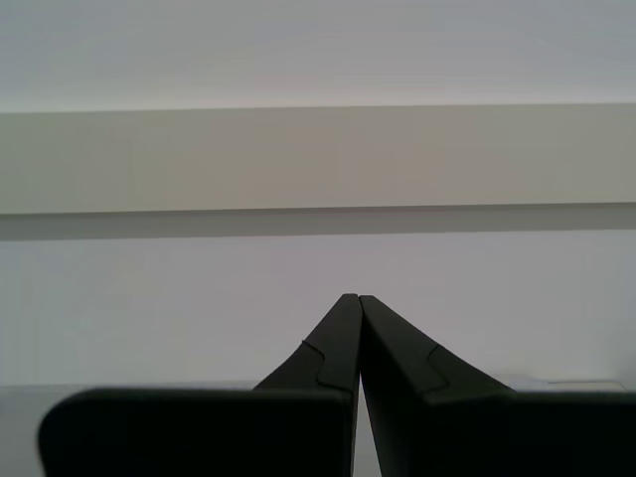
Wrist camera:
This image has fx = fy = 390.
Prompt: whether the surface at <566, 346> is farther from the viewer than the surface at <176, 20>
Response: Yes.

Prompt: What's the distance to the surface at <11, 191> from the camera position?
Response: 15.1 in.

Prompt: Kindly provide the distance between the surface at <11, 191> and the surface at <85, 295>.
Response: 5.9 in.

Prompt: How far is it from the surface at <240, 167> over to the surface at <463, 145>?
Response: 8.8 in.

Prompt: How far into the scene is the surface at <331, 335>, counting from the camera?
Response: 3.1 in.

Prompt: Which is at less depth: the surface at <85, 295> or the surface at <463, 145>?
Response: The surface at <463, 145>.

